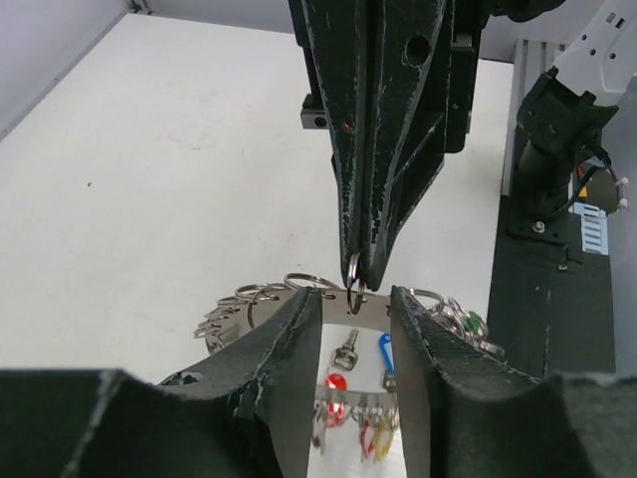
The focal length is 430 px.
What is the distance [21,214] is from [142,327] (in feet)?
0.82

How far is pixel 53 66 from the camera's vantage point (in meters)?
0.73

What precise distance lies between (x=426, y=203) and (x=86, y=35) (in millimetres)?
655

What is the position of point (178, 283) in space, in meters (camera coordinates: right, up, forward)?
(-0.156, -0.050, 0.504)

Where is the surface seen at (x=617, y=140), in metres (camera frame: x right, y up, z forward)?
(0.412, 0.135, 0.555)

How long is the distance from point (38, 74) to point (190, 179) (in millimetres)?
339

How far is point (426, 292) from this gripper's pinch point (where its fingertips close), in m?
0.32

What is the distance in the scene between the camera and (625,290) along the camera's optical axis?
1.445 feet

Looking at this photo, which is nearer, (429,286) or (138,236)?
(429,286)

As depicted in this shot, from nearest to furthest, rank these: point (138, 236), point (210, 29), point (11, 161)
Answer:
point (138, 236)
point (11, 161)
point (210, 29)

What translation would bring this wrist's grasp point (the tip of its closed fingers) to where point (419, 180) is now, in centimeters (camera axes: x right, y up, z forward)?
(2.8, 4.3, 2.3)

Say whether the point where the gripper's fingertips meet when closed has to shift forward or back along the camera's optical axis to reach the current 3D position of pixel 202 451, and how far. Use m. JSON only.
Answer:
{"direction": "back", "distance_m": 0.101}

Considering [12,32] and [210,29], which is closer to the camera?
[12,32]

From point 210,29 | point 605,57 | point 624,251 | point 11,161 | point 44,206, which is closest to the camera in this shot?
point 605,57

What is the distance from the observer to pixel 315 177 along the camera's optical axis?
570 mm

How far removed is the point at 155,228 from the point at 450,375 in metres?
0.53

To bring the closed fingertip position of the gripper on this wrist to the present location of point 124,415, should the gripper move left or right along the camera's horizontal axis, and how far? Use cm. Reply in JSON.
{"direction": "left", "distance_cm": 2.8}

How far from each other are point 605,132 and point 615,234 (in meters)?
0.17

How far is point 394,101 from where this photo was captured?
0.14 m

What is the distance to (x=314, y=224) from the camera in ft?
1.74

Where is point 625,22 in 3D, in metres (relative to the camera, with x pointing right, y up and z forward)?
(0.270, 0.191, 0.353)

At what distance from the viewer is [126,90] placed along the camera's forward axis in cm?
70.5

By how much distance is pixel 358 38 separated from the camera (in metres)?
0.14

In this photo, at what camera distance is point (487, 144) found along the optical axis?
1.880 ft

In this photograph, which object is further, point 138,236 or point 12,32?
point 12,32

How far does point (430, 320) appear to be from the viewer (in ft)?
0.35

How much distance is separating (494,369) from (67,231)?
594mm
